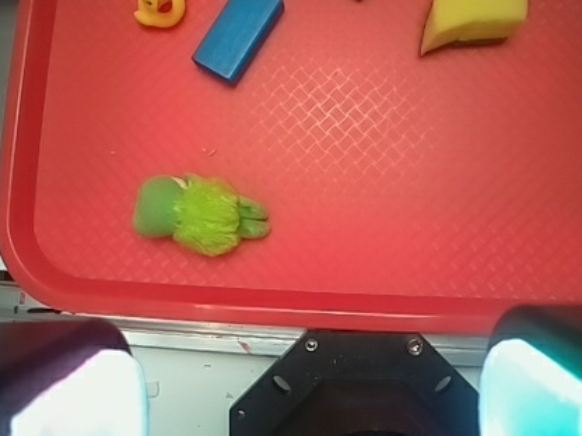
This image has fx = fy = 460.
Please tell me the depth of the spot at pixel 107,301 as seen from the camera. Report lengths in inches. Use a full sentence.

The z-distance from the camera to the spot at pixel 107,301 is 12.2 inches.

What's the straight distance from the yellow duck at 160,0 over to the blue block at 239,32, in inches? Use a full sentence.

As the crow flies, the yellow duck at 160,0 to the blue block at 239,32 is 2.5 inches.

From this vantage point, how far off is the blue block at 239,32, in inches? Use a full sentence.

Seen from the camera, the blue block at 239,32 lies at a depth of 12.3 inches.

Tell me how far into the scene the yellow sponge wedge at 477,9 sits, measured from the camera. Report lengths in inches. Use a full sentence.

Measured from the camera, the yellow sponge wedge at 477,9 is 11.5 inches away.

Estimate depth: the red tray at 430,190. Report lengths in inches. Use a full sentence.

As far as I can tell, the red tray at 430,190 is 12.5 inches from the camera.

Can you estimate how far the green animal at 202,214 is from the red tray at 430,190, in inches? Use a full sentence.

From the red tray at 430,190 to the green animal at 202,214 it is 6.1 inches.

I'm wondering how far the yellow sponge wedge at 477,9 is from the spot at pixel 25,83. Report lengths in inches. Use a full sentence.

The real-world distance between the spot at pixel 25,83 and the yellow sponge wedge at 477,9 is approximately 12.5 inches.

